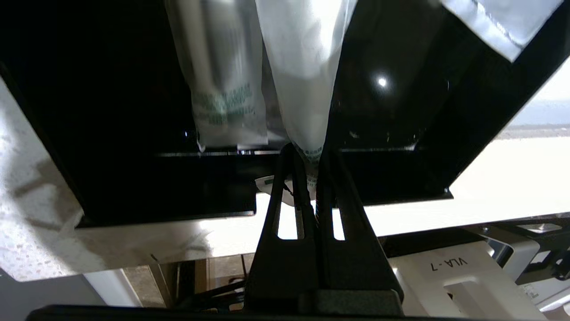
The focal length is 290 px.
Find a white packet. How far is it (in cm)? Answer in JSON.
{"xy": [214, 25], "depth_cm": 10.6}
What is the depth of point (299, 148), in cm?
12.9
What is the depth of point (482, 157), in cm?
25.3
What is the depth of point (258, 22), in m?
0.11
